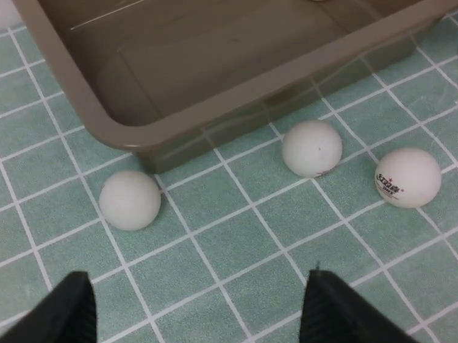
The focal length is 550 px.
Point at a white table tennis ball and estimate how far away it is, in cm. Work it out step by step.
Position in the image: (409, 169)
Endpoints: (407, 148), (407, 208)
Size in the image = 208 - 148 = 60 px
Actual size ≈ 3.8 cm
Distance from the camera = focal length · actual size / size in the image = 550 · 3.8 / 60 = 34.8 cm
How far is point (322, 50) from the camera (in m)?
0.326
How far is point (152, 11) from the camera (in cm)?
47.4
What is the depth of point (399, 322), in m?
0.329
